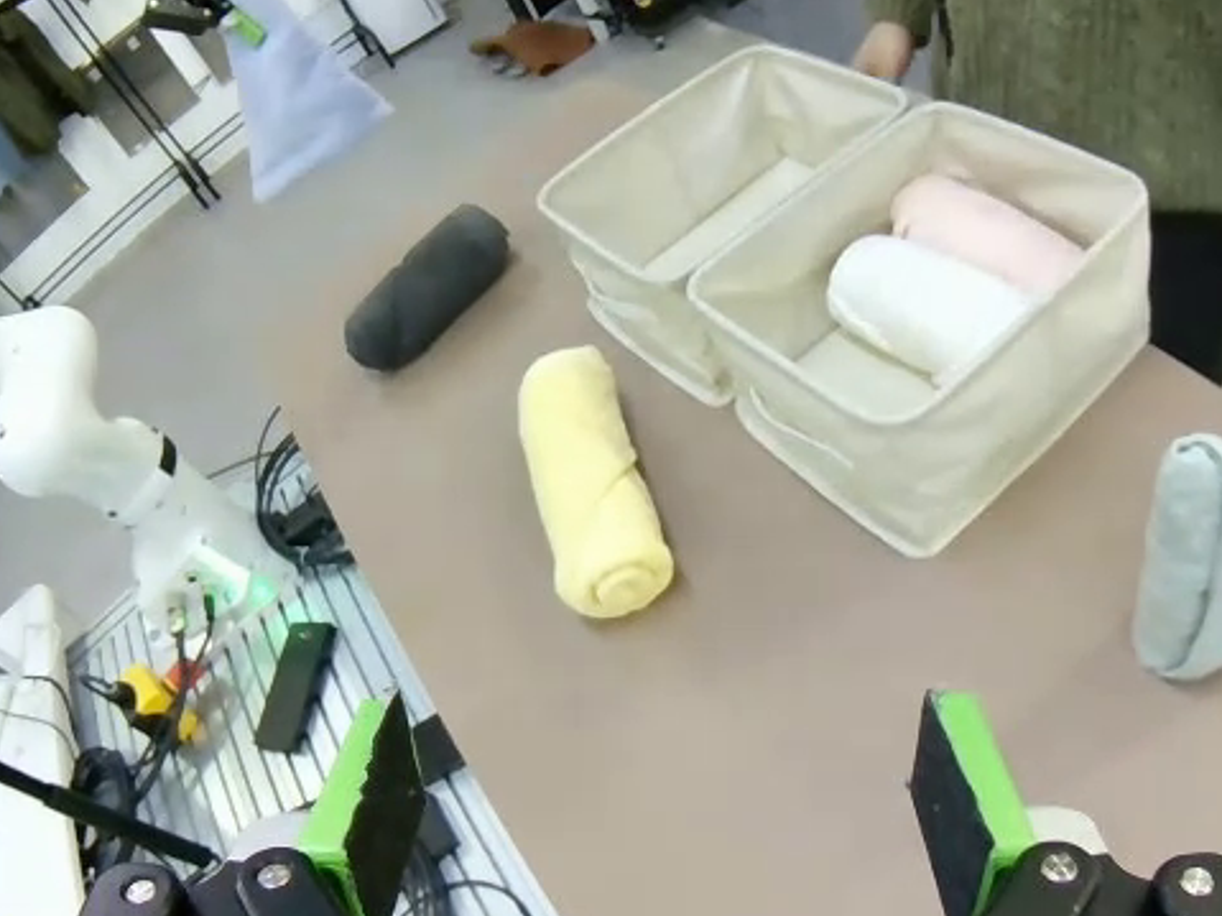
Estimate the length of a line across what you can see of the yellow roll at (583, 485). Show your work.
True size ≈ 7.8 cm
Opposite edges: (538, 500), (637, 468)
Size in pixels = √((637 − 538)² + (500 − 468)²) = 104 px
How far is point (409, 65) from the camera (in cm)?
372.3
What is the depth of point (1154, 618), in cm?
47.6
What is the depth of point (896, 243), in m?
0.68
